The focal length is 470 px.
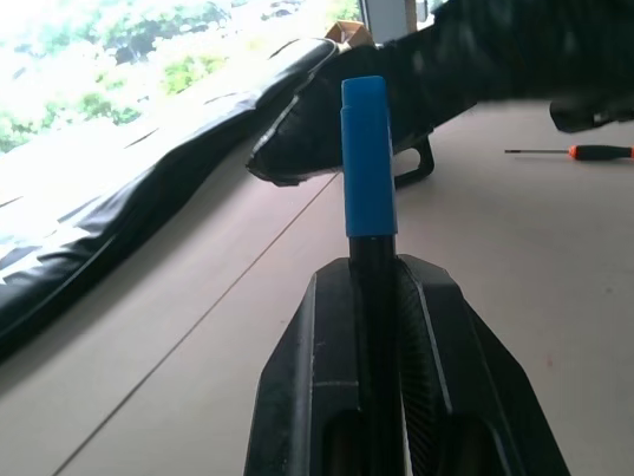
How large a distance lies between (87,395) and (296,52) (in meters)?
0.47

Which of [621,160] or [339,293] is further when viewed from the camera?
[621,160]

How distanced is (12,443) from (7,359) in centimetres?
7.7

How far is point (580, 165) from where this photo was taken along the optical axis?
36.5 centimetres

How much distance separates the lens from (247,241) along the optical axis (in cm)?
39.0

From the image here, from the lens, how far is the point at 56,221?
396mm

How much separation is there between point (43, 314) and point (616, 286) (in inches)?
15.41

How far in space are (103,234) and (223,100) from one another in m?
0.22

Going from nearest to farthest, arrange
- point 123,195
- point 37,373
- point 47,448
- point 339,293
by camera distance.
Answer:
1. point 339,293
2. point 47,448
3. point 37,373
4. point 123,195

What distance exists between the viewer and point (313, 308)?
0.251 ft

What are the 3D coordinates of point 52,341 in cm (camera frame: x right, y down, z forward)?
(-19.2, 7.6, 34.0)

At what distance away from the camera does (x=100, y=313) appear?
13.96 inches

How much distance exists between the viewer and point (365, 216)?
0.316 ft

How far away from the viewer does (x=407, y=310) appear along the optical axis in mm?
80

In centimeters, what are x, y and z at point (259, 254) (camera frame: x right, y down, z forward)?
(-4.5, 1.3, 37.2)

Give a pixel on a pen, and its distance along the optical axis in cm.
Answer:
[368, 181], 9.9 cm

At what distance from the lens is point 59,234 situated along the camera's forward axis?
0.38m

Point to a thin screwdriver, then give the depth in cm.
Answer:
(621, 151), 35.3 cm

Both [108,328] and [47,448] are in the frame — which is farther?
[108,328]
